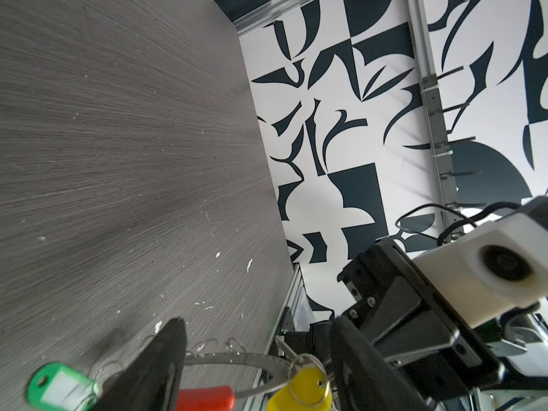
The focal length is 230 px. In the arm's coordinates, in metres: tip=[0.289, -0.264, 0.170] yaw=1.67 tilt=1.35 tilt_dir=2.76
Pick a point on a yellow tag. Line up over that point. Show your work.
Yellow tag: at (308, 383)
Where the gripper would land: (32, 346)
Error right in the image ≈ 0.068 m
Error up in the image ≈ -0.020 m
Image right, in the arm's axes = (cos(yaw), sin(yaw)) = (cos(1.67), sin(1.67)) = (-0.099, 0.995)
Image up, in the arm's axes = (-sin(yaw), cos(yaw)) = (-0.995, -0.099)
Move = error right · image right + error up · image up = 0.068 · (-0.099, 0.995) + (-0.020) · (-0.995, -0.099) = (0.013, 0.070) m
Goal = tip + move = (0.289, -0.264) + (0.013, 0.070) = (0.302, -0.194) m
Distance to move = √(0.013² + 0.070²) = 0.071 m
Already lined up (within 0.02 m)? 0.071 ≥ 0.02, so no
